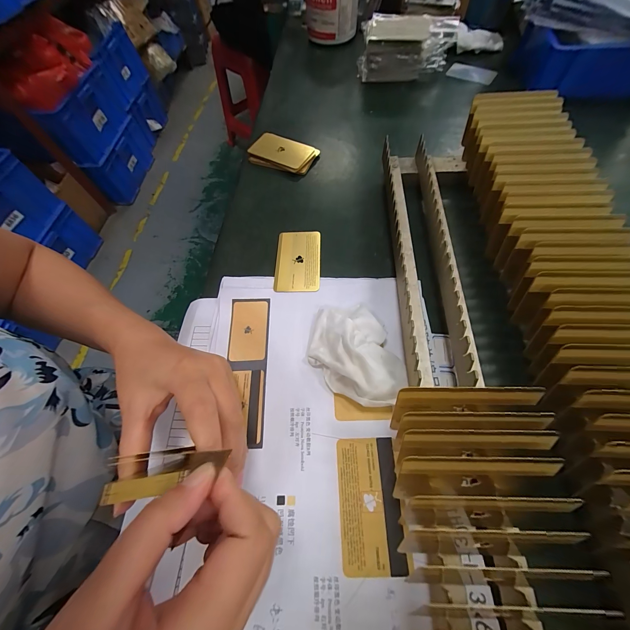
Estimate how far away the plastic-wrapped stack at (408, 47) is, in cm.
45.7
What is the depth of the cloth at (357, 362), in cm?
24.4
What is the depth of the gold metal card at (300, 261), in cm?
31.0
